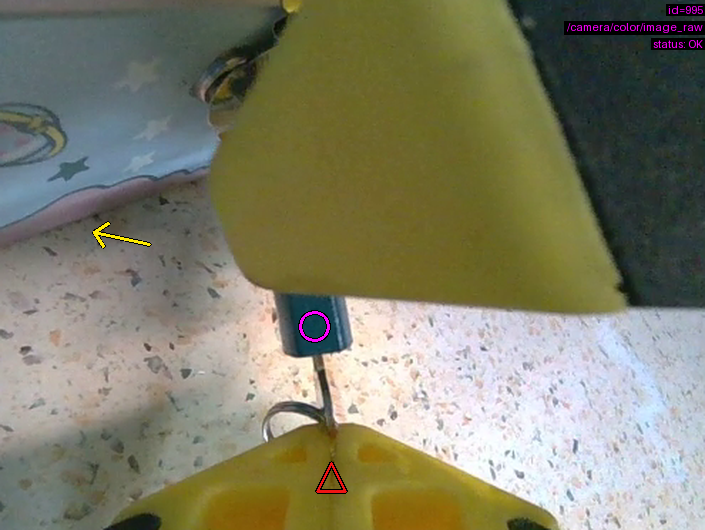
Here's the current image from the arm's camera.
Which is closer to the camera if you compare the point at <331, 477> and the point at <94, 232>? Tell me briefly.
The point at <331, 477>.
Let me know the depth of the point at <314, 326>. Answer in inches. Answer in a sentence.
It's about 3.4 inches away.
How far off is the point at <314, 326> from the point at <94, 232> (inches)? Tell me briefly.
Close to 2.0 inches.
